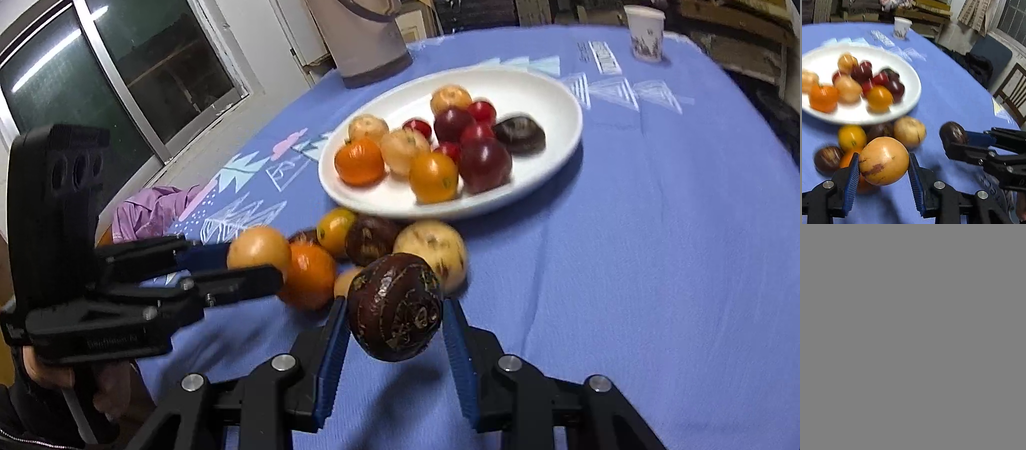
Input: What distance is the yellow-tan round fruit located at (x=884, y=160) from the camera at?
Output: 9.8 centimeters
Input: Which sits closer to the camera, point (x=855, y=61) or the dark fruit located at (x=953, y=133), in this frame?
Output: the dark fruit located at (x=953, y=133)
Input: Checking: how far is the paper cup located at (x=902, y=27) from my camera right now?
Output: 52.6 centimeters
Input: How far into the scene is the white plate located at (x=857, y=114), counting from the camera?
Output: 21.7 centimeters
